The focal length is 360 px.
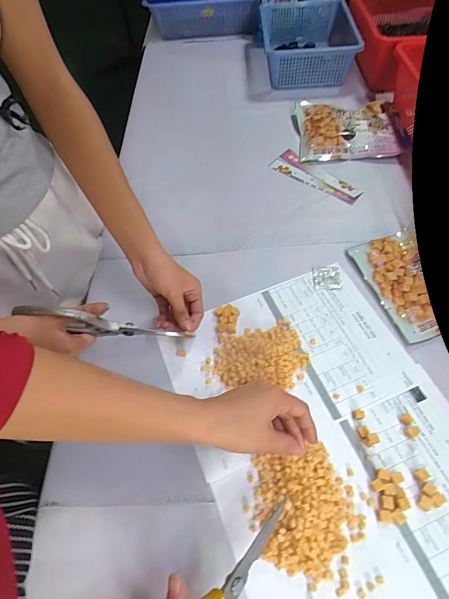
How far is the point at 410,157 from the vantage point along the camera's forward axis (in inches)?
26.86

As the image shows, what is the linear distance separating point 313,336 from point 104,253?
13.92 inches

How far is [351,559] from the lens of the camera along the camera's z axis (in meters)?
0.36

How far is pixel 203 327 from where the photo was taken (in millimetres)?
510

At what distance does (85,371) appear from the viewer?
0.29 m

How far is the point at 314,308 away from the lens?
1.700 ft

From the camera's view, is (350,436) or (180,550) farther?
(350,436)

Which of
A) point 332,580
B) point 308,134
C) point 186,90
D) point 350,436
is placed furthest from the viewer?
point 186,90

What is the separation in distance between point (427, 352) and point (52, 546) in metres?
0.49

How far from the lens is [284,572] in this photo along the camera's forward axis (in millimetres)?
353

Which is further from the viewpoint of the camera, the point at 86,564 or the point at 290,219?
the point at 290,219

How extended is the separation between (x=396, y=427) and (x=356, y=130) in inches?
22.48

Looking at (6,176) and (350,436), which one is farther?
(350,436)

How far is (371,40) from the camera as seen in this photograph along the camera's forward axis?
2.629 ft

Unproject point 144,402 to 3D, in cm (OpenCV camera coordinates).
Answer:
(-6.4, 8.2, 28.8)

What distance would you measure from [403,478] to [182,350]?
0.962ft

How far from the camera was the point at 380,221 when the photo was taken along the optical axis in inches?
23.84

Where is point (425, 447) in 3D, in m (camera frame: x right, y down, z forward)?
(0.228, 0.168, 0.409)

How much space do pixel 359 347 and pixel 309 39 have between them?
991 millimetres

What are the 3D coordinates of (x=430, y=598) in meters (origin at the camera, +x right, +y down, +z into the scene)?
(0.192, 0.279, 0.336)

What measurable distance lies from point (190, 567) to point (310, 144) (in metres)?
0.71

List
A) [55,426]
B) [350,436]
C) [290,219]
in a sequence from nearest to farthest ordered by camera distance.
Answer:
[55,426] → [350,436] → [290,219]

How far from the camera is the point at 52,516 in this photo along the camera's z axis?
38.7cm
